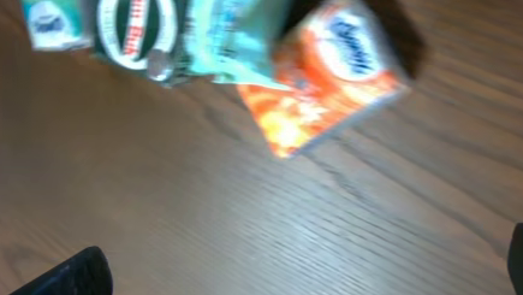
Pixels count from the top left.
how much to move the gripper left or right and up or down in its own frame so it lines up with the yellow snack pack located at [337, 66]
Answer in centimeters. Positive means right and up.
[+1.7, +2.3]
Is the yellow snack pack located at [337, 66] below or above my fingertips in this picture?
above
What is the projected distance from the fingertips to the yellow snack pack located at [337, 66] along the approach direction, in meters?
0.098
